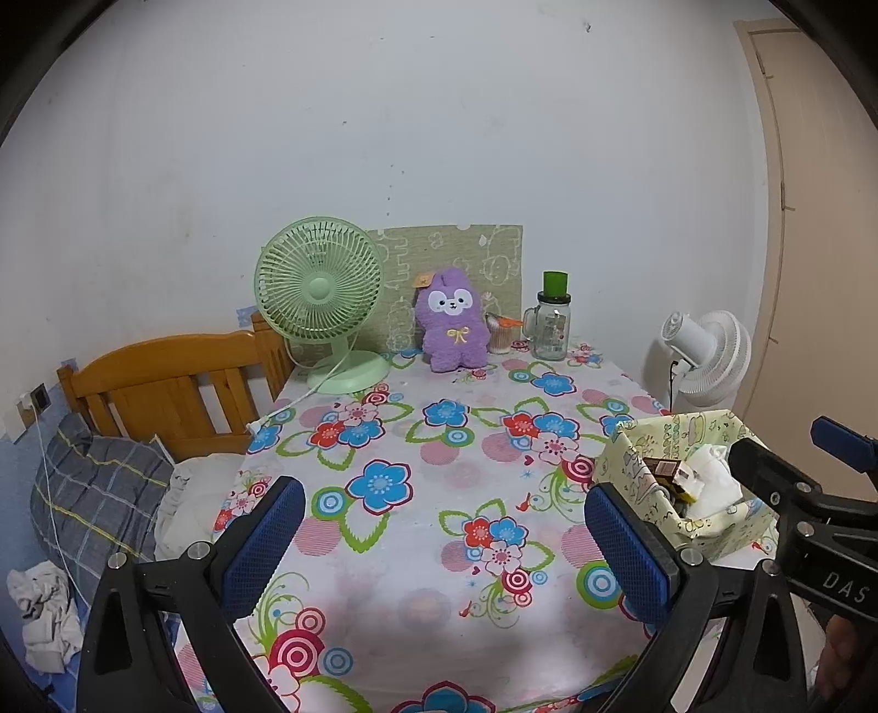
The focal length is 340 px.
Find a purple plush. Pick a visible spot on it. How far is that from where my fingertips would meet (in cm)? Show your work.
Where the fingertips would meet: at (442, 471), depth ≈ 13.1 cm
Purple plush: at (446, 307), depth ≈ 68.0 cm
Ahead = object depth − fingertip depth = 68.0 − 13.1 = 54.9 cm
Right of the fingertips ≈ 0.7 cm
Down from the fingertips ≈ -18.9 cm
Straight-line distance = √(ahead² + right² + down²) = √(54.9² + 0.7² + (-18.9)²) = 58.1 cm
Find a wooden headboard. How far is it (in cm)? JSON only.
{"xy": [153, 374], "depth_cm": 67.5}
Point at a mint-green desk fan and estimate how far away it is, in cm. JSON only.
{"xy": [318, 281], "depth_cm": 48.3}
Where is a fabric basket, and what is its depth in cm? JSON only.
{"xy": [663, 436], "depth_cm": 33.7}
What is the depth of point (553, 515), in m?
0.350
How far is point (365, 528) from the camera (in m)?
0.348
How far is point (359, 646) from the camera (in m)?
0.222
